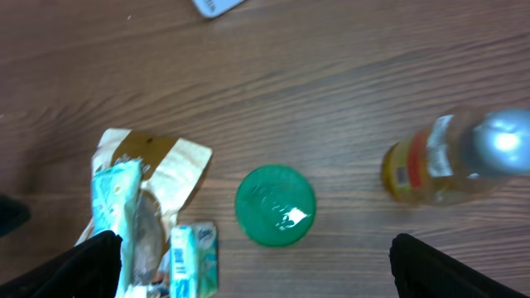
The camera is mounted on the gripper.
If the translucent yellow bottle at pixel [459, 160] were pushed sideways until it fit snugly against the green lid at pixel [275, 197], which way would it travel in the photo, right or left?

left

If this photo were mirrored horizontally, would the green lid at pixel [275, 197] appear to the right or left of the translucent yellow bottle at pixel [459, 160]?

right

